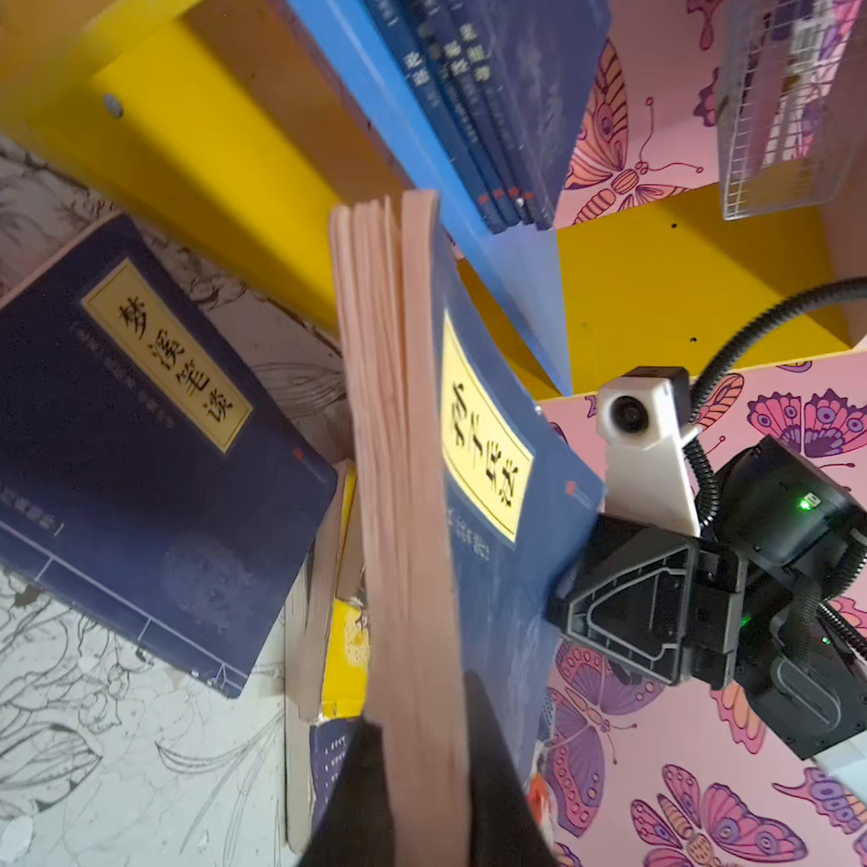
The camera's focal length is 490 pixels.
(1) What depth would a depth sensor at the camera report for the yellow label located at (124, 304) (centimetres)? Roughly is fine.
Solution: roughly 22 centimetres
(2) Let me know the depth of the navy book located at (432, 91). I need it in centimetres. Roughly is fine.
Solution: roughly 21 centimetres
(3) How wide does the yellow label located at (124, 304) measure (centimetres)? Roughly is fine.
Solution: roughly 3 centimetres
